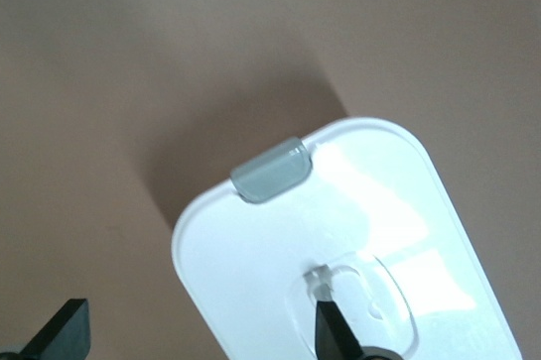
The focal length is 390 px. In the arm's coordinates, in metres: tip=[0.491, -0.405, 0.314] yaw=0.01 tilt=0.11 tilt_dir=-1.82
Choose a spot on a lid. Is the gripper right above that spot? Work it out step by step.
Lid: pixel (345, 203)
Where the gripper would land: (219, 212)
Error right in the image ≈ 0.106 m
Error up in the image ≈ 0.005 m
Image right, in the arm's axes = (cos(yaw), sin(yaw)) = (cos(0.01), sin(0.01)) = (1.000, 0.010)
Image up, in the arm's axes = (-sin(yaw), cos(yaw)) = (-0.010, 1.000)
Move = error right * image right + error up * image up = 0.106 * (1.000, 0.010) + 0.005 * (-0.010, 1.000) = (0.106, 0.006) m
New position = tip + move = (0.491, -0.405) + (0.106, 0.006) = (0.597, -0.399) m
Length of the move = sqrt(0.106^2 + 0.006^2) = 0.106 m
Lined up (within 0.02 m)? 0.106 >= 0.02, so no
